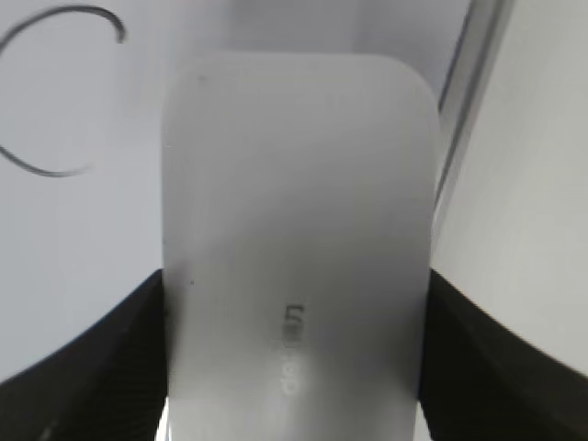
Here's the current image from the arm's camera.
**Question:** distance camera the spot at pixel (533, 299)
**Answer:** 9.9 in.

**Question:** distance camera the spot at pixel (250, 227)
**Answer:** 3.8 in.

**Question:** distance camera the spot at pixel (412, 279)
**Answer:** 4.1 in.

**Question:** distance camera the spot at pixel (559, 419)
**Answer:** 2.3 in.

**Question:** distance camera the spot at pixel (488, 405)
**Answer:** 2.8 in.

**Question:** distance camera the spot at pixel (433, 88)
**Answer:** 8.2 in.

